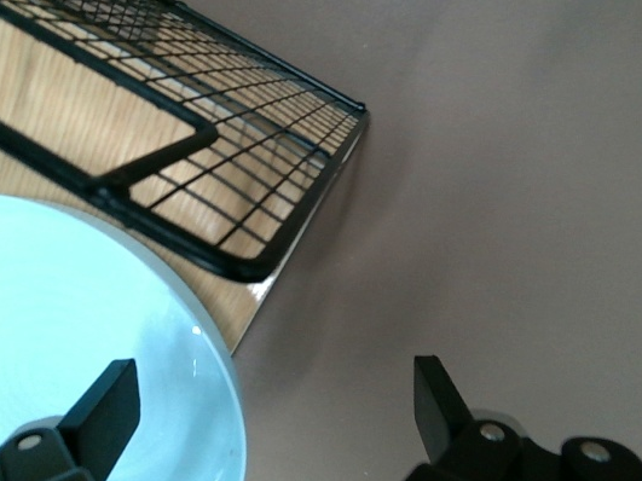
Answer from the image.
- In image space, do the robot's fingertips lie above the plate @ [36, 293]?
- Nope.
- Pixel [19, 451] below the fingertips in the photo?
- Yep.
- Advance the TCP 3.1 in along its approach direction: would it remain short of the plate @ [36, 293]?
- nope
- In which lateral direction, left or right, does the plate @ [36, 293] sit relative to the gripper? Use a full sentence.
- To center on the plate @ [36, 293], the arm must translate left.
